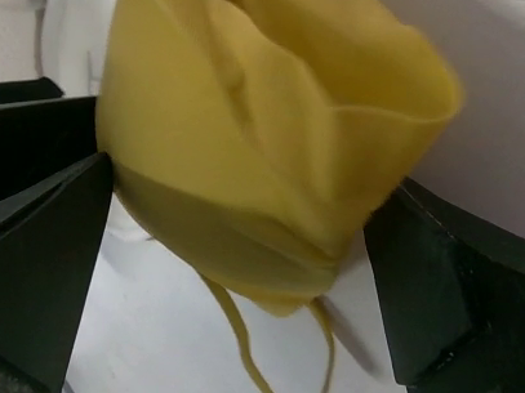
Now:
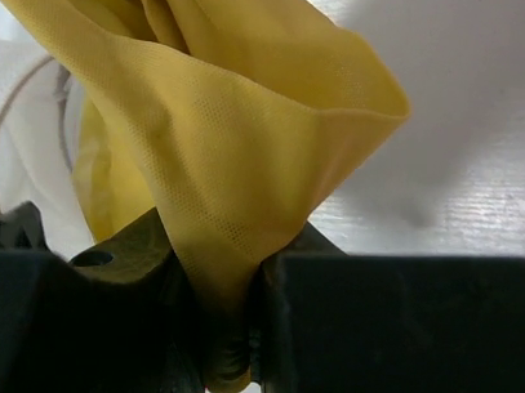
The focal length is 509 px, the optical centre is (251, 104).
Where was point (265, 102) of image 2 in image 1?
moved
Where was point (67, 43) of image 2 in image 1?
moved
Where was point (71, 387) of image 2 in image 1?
on the gripper
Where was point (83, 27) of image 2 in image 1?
moved
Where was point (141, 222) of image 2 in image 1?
on the gripper
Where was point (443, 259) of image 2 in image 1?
on the gripper
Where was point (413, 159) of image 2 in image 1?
hidden
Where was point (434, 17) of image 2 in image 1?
out of view
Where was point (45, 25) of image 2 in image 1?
moved
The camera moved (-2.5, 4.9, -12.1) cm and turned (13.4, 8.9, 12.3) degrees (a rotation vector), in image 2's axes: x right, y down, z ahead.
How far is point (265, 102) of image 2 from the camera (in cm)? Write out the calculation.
In image 1: it moved, so can't triangulate
Depth by eye: about 8.0 cm
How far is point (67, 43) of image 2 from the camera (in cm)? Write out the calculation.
In image 1: it moved, so can't triangulate
Depth by eye: about 8.3 cm
